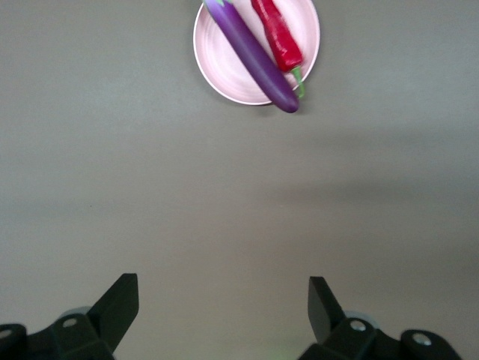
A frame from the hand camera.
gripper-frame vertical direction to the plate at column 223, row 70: up
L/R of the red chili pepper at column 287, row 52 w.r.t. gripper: right
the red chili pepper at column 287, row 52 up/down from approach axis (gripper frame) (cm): up by 23.7
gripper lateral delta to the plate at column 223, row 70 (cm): left by 2.1
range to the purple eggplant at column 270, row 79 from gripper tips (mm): 357
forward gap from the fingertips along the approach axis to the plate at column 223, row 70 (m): 0.339
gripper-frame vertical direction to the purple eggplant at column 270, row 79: up
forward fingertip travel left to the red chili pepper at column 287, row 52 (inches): 11.8
